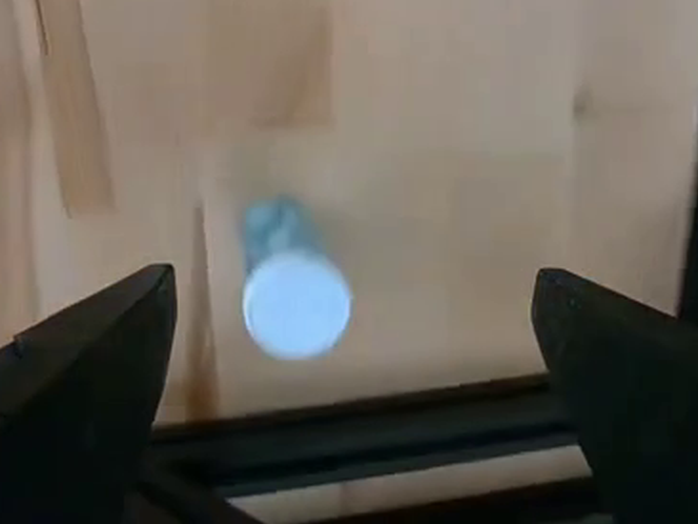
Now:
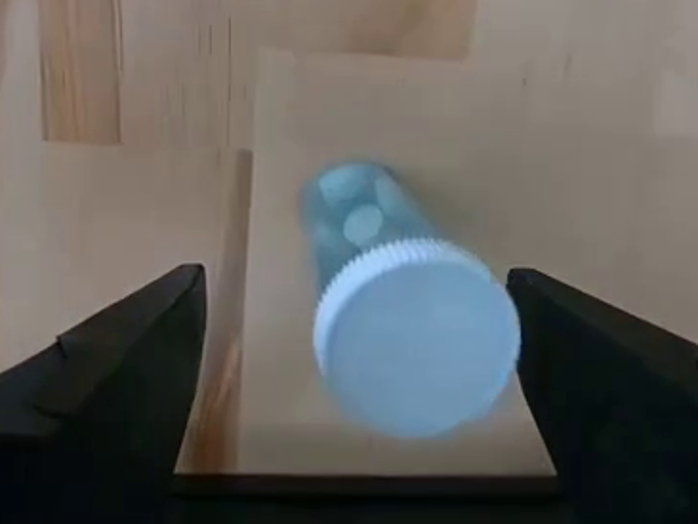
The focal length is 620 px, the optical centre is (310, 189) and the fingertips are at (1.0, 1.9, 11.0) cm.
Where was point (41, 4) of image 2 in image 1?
[53, 132]
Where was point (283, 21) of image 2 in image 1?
[207, 116]
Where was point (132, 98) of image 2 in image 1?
[119, 181]
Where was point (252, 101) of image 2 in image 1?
[197, 172]
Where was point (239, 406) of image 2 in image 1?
[216, 369]
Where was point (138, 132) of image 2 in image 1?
[126, 203]
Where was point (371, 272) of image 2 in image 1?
[265, 273]
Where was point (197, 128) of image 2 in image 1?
[164, 195]
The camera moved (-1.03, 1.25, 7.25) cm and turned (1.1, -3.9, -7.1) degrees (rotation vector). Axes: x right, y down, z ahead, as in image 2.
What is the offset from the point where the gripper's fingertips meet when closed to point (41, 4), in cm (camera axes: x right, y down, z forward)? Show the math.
Same point in image 1: (53, 132)
Lens distortion: small
With the camera's turn undone = (53, 132) rotated by (-1.1, 3.9, 7.1) degrees = (109, 117)
Disparity in y = 117 - 4 = 113 px
Pixels from centre = 117 - 189 = -72 px
Depth = (focal length × move down - pixels from centre × move ahead) / disparity = (620 × 1.25 - (-72) × 7.25) / 113 = (775 - (-522)) / 113 = 1297 / 113 = 11.5 cm
Right of the camera = (x - centre x) × depth / focal length = (41 - 310) × 11.5 / 620 = -5.0 cm
Down from the camera = (y - centre y) × depth / focal length = (4 - 189) × 11.5 / 620 = -3.4 cm
Offset = (right, down, depth) - fingertips = (-5.0, -3.4, 11.5) - (1.0, 1.9, 11.0) = (-6.0, -5.3, 0.5) cm
Would the fingertips close on that exact spot? no
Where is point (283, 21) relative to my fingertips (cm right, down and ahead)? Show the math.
Same point in image 1: (207, 116)
Lens distortion: small
With the camera's turn undone = (207, 116) rotated by (-1.1, 3.9, 7.1) degrees = (259, 119)
Disparity in y = 119 - 21 = 98 px
Pixels from centre = 119 - 189 = -70 px
Depth = (focal length × move down - pixels from centre × move ahead) / disparity = (620 × 1.25 - (-70) × 7.25) / 98 = (775 - (-507.5)) / 98 = 1282.5 / 98 = 13.1 cm
Right of the camera = (x - centre x) × depth / focal length = (283 - 310) × 13.1 / 620 = -0.6 cm
Down from the camera = (y - centre y) × depth / focal length = (21 - 189) × 13.1 / 620 = -3.5 cm
Offset = (right, down, depth) - fingertips = (-0.6, -3.5, 13.1) - (1.0, 1.9, 11.0) = (-1.6, -5.4, 2.1) cm
Would the fingertips close on that exact spot? no
